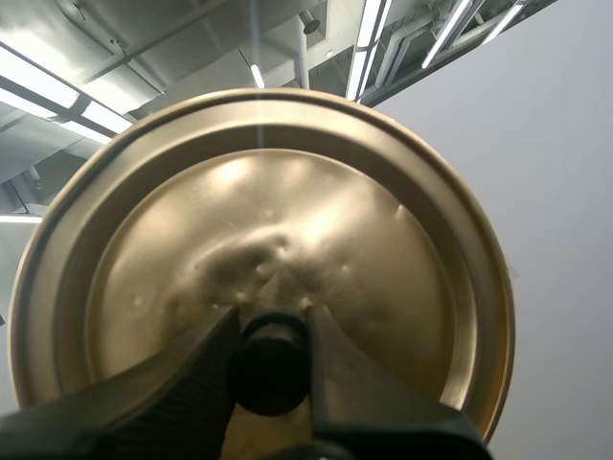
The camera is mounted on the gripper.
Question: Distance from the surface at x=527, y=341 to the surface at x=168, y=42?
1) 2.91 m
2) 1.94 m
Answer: 2

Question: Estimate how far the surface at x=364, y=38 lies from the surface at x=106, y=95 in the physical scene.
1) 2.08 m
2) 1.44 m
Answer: 2

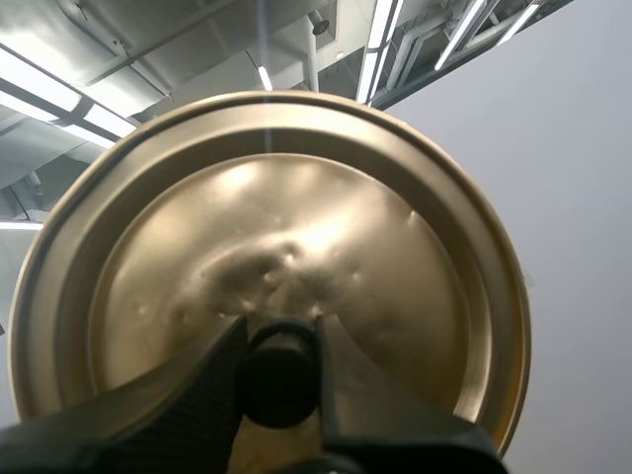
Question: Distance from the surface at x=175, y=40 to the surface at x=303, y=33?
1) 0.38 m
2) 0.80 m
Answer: 2

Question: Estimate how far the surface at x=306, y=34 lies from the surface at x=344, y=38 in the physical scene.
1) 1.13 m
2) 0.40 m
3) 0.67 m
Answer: 2

